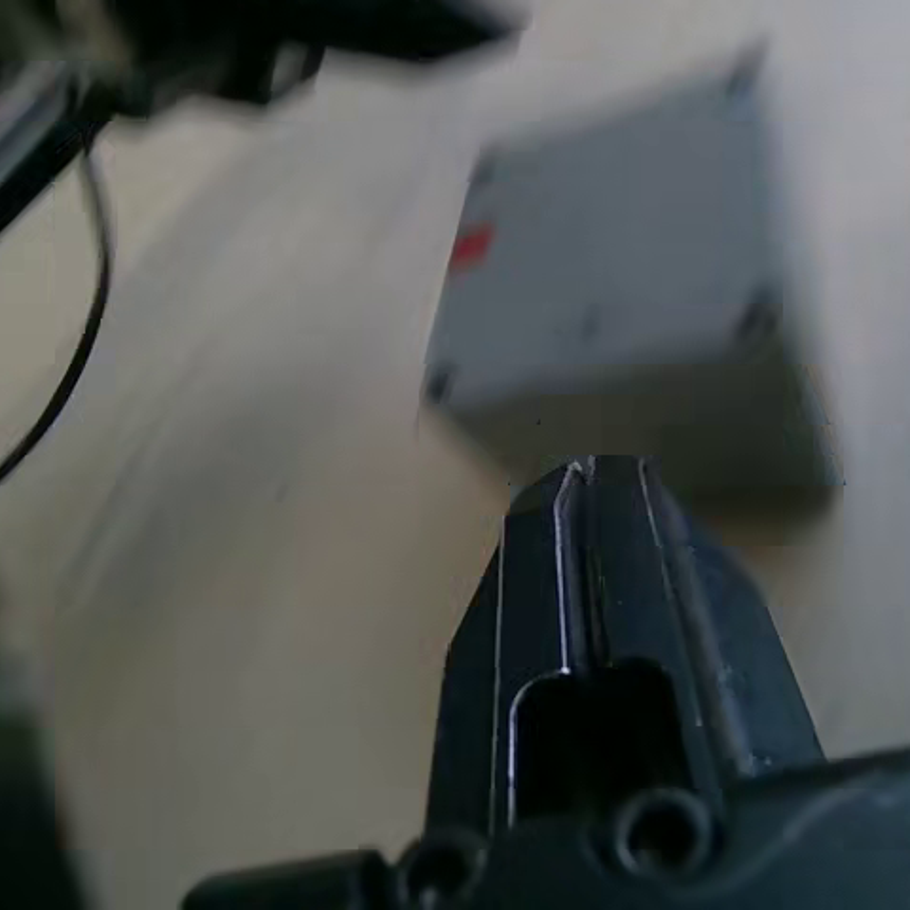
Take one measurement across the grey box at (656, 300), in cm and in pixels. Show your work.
True span ≈ 7.0 cm
Edge pixels: (428, 351), (787, 272)
Span in pixels = sqrt((787 - 428)^2 + (351 - 272)^2) = 368 px
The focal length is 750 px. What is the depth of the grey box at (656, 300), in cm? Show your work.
Distance from the camera = focal length * true span / span in pixels = 750 * 7.0 / 368 = 14.3 cm
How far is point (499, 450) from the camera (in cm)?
14.8
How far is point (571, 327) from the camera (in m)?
0.138
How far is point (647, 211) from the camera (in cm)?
14.8
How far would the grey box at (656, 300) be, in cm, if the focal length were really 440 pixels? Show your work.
Distance from the camera = focal length * true span / span in pixels = 440 * 7.0 / 368 = 8.4 cm
